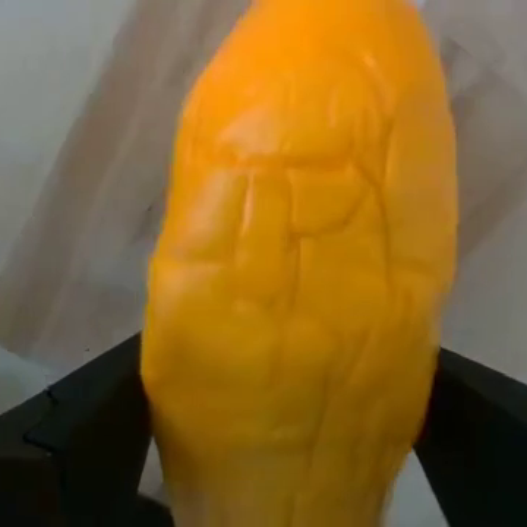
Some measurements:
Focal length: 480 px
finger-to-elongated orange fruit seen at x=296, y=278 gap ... 46 millimetres
